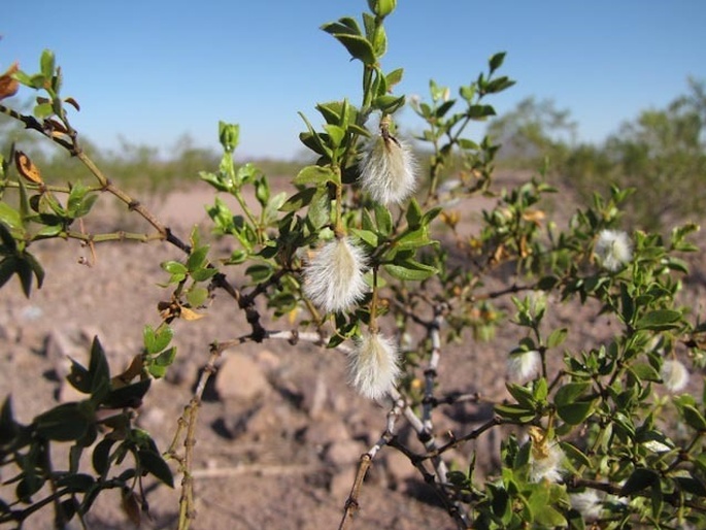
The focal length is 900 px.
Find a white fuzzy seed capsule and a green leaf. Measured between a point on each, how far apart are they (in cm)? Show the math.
White fuzzy seed capsule: at (336, 275), depth ≈ 12.7 cm
Green leaf: at (98, 371), depth ≈ 11.4 cm
Gap across the image ≈ 3.3 cm
Depth gap = 12.7 − 11.4 = 1.3 cm
Total distance = √(gap across the image² + depth gap²) = √(3.3² + 1.3²) = 3.5 cm
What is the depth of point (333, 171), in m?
0.12
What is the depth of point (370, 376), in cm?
13.8
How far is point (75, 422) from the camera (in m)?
0.11
